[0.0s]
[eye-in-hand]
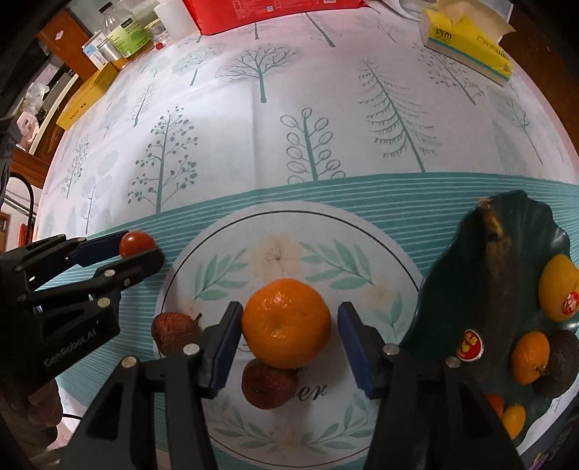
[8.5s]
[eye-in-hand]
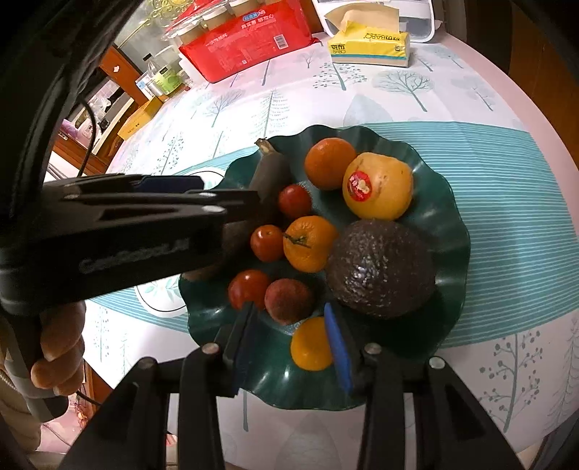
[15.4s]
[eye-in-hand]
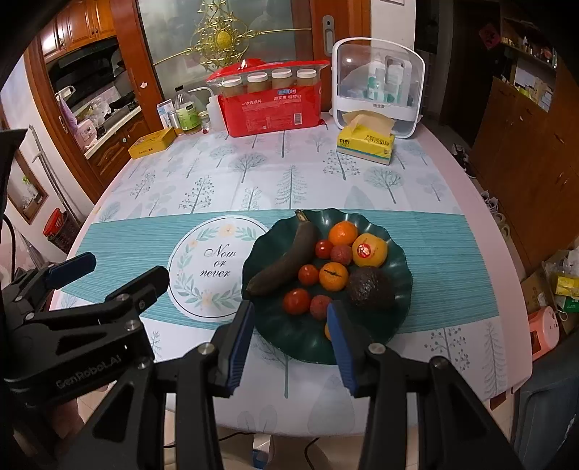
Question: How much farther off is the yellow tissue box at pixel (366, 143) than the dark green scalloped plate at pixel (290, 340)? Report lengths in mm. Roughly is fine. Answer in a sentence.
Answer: Seen from the camera, the yellow tissue box at pixel (366, 143) lies further off than the dark green scalloped plate at pixel (290, 340) by about 191 millimeters.

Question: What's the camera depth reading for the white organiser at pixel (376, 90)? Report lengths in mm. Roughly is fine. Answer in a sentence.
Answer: The z-distance from the camera to the white organiser at pixel (376, 90) is 453 millimeters.

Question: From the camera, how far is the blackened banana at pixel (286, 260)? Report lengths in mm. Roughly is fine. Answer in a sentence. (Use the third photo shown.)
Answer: Along the camera's viewing axis, the blackened banana at pixel (286, 260) is 298 millimeters out.

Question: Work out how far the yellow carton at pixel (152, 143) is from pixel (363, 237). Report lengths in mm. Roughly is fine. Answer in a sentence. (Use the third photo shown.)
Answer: distance from the yellow carton at pixel (152, 143) to pixel (363, 237) is roughly 755 millimeters

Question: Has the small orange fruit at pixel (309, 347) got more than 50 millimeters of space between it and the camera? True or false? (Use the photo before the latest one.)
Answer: true

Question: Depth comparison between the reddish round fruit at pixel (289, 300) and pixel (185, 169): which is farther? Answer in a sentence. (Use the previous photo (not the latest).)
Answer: Of the reddish round fruit at pixel (289, 300) and pixel (185, 169), the camera is farther from pixel (185, 169).

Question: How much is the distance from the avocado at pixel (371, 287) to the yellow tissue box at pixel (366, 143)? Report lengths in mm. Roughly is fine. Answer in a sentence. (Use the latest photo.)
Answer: Taking depth into account, the avocado at pixel (371, 287) and the yellow tissue box at pixel (366, 143) are 359 millimeters apart.

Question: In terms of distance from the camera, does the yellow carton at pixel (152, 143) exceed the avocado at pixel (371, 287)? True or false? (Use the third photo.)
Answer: true

